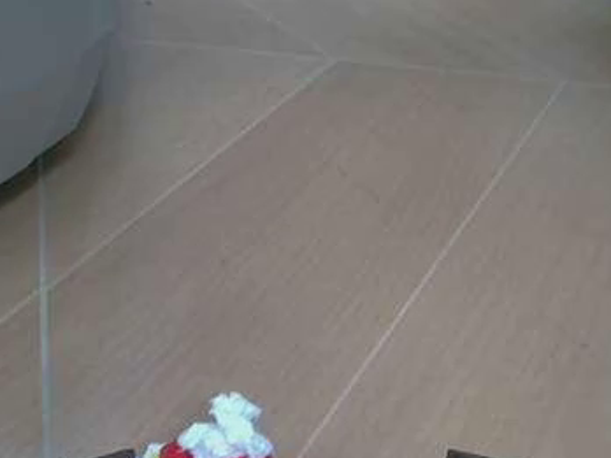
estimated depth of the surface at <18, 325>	30 centimeters
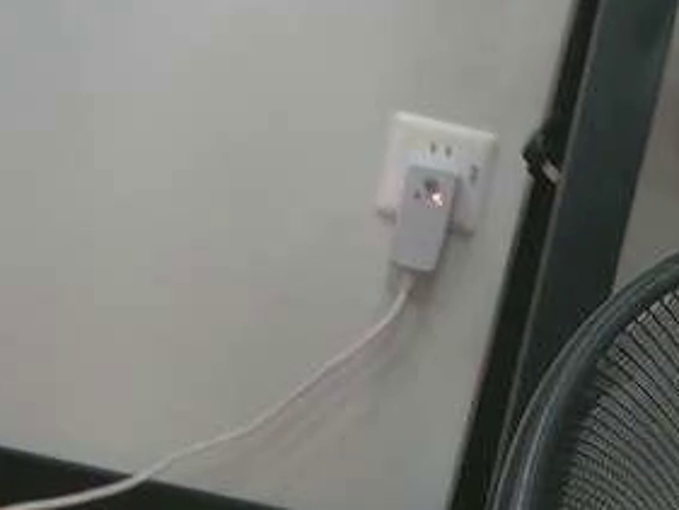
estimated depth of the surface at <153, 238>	84 centimeters
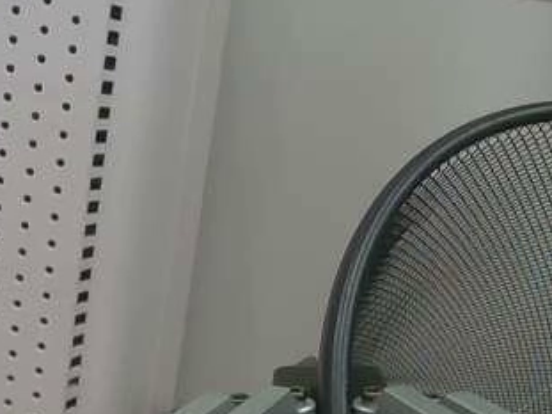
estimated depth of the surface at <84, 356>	43 centimeters
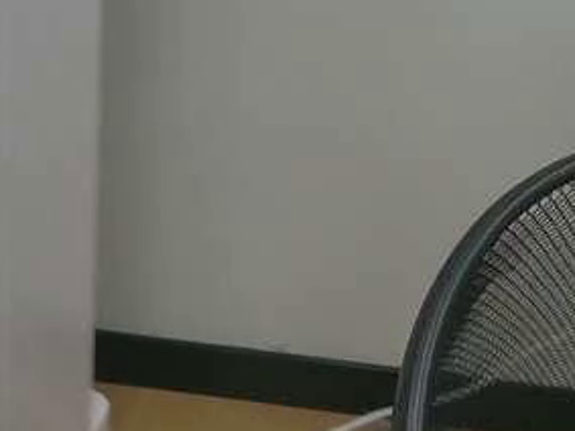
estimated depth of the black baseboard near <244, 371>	83 centimeters
